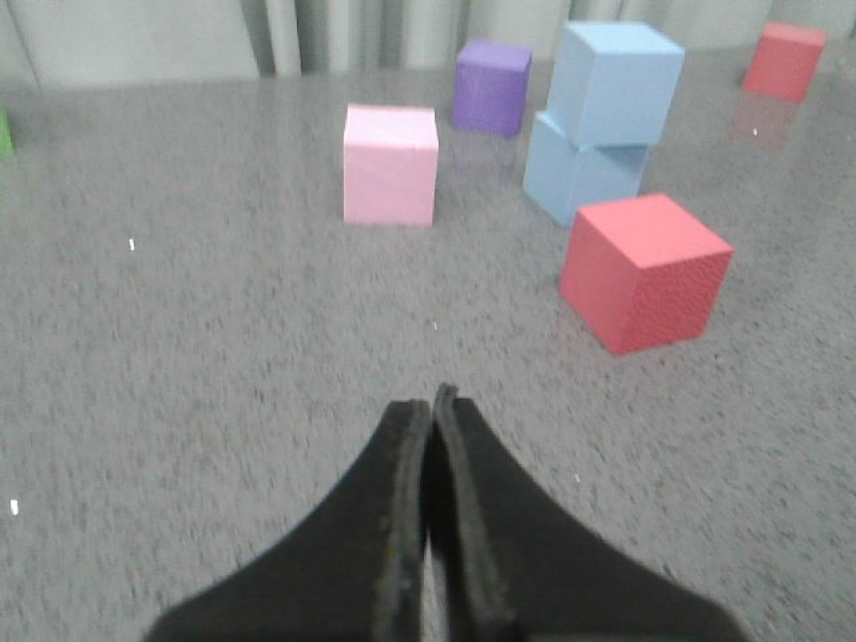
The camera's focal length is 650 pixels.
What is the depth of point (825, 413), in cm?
33.9
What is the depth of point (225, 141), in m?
0.55
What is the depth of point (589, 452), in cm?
31.0
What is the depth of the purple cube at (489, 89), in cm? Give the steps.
Actual span ~ 7.7 cm
Edges: (484, 130), (496, 44)
Span in pixels = sqrt((496 - 484)**2 + (130 - 44)**2) = 87 px
Depth = focal length * actual span / span in pixels = 650 * 7.7 / 87 = 57.5 cm
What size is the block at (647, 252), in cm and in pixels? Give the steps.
Actual span ~ 9.8 cm
Edges: (612, 350), (668, 197)
Span in pixels = sqrt((668 - 612)**2 + (350 - 197)**2) = 163 px
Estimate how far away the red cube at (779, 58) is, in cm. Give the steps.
Actual span ~ 6.2 cm
Edges: (756, 50), (814, 71)
Span in pixels = sqrt((814 - 756)**2 + (71 - 50)**2) = 62 px
Depth = focal length * actual span / span in pixels = 650 * 6.2 / 62 = 65.0 cm
